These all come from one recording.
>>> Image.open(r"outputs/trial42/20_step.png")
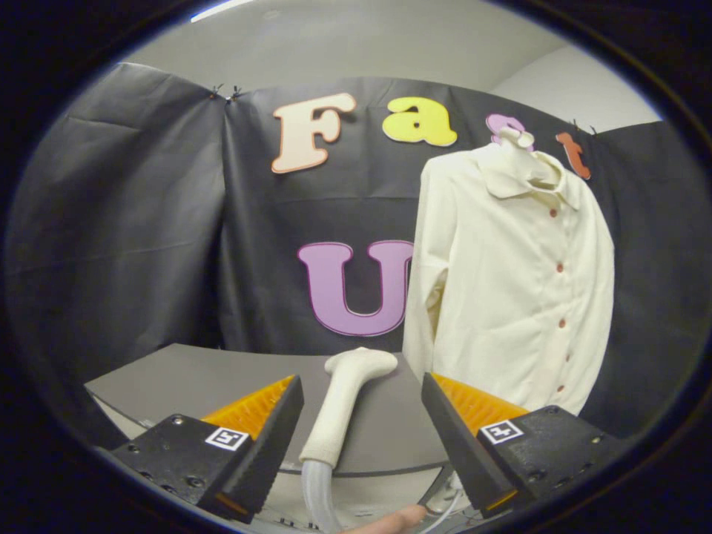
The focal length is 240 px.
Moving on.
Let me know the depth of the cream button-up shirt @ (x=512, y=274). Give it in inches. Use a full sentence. The estimated depth of the cream button-up shirt @ (x=512, y=274) from the camera is 11.0 inches.
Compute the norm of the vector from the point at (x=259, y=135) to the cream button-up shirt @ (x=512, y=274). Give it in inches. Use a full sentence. The distance of the point at (x=259, y=135) from the cream button-up shirt @ (x=512, y=274) is about 29.3 inches.
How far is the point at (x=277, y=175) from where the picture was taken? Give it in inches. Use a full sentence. Relative to the camera, the point at (x=277, y=175) sits at a depth of 23.6 inches.
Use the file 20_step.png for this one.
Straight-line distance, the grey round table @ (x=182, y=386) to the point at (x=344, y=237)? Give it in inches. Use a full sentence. The vector from the grey round table @ (x=182, y=386) to the point at (x=344, y=237) has a length of 20.9 inches.
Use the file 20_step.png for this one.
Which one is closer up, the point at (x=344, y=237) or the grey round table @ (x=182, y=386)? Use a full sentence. Checking the point at (x=344, y=237) against the grey round table @ (x=182, y=386), the one with less depth is the grey round table @ (x=182, y=386).
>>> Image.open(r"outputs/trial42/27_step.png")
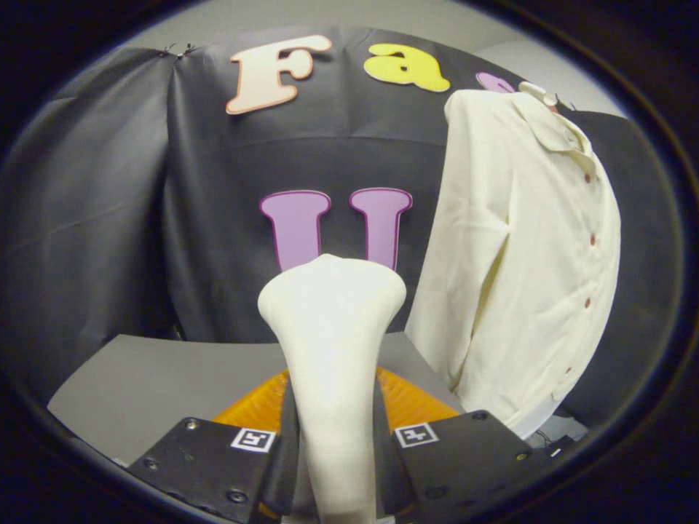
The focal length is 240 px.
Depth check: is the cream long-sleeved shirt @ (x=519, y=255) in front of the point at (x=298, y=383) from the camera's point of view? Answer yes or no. no
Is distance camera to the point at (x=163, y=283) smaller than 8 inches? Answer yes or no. no
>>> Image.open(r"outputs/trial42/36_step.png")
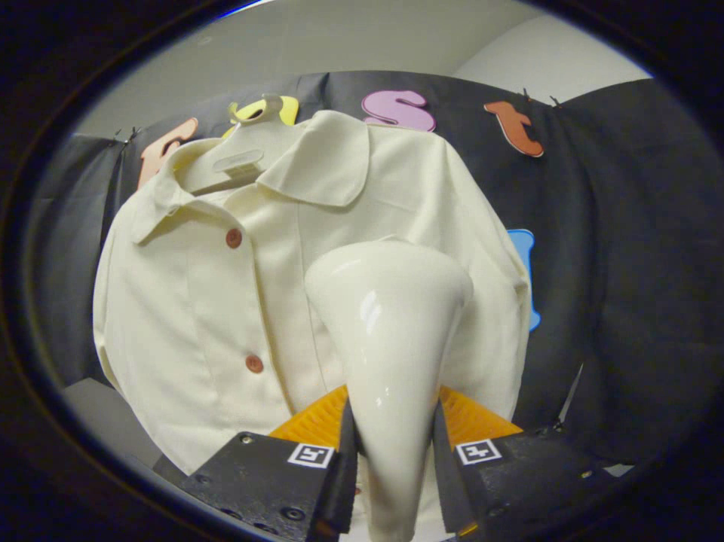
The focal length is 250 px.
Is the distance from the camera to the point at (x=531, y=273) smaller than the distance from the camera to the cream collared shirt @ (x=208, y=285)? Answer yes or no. no
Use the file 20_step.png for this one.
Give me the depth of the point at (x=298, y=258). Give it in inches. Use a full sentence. In camera coordinates, the point at (x=298, y=258) has a depth of 25.2 inches.
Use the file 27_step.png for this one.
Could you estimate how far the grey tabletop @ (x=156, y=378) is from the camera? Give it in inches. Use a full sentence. The grey tabletop @ (x=156, y=378) has a depth from the camera of 7.7 inches.
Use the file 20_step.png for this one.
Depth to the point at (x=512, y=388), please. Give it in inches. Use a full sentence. In camera coordinates, the point at (x=512, y=388) has a depth of 10.3 inches.
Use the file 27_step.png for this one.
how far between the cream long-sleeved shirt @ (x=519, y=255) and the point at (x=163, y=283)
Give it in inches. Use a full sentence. From the cream long-sleeved shirt @ (x=519, y=255) to the point at (x=163, y=283) it is 22.3 inches.
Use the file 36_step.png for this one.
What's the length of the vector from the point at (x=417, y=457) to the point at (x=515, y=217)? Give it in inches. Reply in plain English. Straight-line distance, the point at (x=417, y=457) to the point at (x=515, y=217): 23.9 inches.
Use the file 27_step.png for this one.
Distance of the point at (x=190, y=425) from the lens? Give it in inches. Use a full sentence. The point at (x=190, y=425) lies at roughly 2.0 inches from the camera.
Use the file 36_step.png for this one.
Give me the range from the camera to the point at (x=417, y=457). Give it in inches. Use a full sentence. The camera is separated from the point at (x=417, y=457) by 3.2 inches.
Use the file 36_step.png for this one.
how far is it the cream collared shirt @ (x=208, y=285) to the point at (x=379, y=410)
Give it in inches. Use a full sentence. The distance of the cream collared shirt @ (x=208, y=285) from the point at (x=379, y=410) is about 5.4 inches.
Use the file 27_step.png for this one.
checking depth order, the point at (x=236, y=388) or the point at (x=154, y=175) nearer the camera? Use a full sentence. Comparing the point at (x=236, y=388) and the point at (x=154, y=175), the smaller distance from the camera belongs to the point at (x=236, y=388).
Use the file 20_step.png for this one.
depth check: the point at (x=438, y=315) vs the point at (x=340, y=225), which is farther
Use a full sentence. Of the point at (x=438, y=315) and the point at (x=340, y=225), the more remote from the camera is the point at (x=340, y=225).
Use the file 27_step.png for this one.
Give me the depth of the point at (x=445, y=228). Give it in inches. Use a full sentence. Judging by eye, the point at (x=445, y=228) is 8.9 inches from the camera.
